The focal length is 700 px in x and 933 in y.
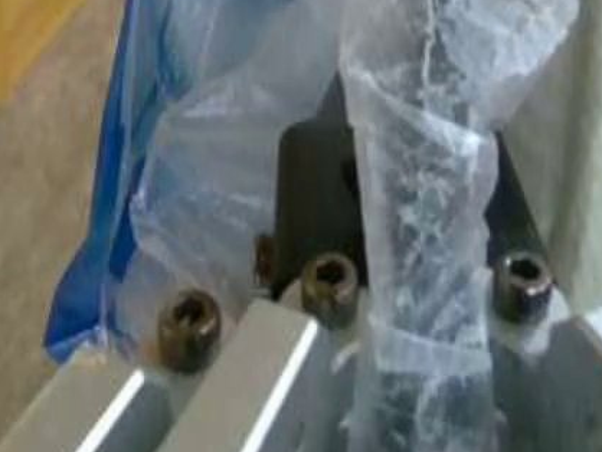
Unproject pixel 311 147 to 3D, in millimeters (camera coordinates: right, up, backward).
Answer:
(2, 11, -127)

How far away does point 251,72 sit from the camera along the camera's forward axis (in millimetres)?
168

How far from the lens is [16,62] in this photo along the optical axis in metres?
0.445

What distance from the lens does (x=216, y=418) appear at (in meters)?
0.082

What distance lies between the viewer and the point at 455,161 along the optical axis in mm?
103

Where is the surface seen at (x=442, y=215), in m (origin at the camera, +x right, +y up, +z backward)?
(0.021, 0.001, -0.103)

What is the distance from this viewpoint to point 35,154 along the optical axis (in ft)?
1.468

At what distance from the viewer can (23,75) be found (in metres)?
0.462

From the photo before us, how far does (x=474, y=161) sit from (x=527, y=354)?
0.022 m

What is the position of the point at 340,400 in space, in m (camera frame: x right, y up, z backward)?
(0.006, -0.018, -0.101)

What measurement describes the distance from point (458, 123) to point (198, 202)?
0.092 metres

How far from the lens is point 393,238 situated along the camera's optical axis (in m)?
0.103

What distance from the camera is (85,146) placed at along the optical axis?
45.9 cm

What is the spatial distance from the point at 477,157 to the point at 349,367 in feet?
0.098

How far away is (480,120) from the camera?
10.4cm

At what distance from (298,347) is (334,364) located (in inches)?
0.43

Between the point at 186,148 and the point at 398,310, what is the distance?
0.310ft
